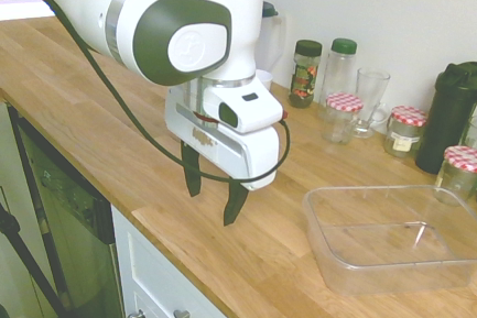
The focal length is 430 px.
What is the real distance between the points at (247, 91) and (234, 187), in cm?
13.0
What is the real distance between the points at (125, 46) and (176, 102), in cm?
19.1
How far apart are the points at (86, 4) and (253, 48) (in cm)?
17.9
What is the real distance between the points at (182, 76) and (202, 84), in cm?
8.0
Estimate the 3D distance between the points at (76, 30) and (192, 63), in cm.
14.0
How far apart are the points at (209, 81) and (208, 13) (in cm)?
9.6
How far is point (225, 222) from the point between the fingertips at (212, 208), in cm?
4.5
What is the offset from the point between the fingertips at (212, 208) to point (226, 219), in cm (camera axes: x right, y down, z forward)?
2.4, 1.6, -3.8
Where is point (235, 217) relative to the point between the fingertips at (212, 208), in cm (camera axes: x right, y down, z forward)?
3.7, 1.3, -3.5
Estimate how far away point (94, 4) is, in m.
0.418
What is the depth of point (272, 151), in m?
0.518
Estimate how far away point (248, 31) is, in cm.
46.4
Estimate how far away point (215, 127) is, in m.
0.548
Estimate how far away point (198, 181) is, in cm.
66.3
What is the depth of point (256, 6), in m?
0.456
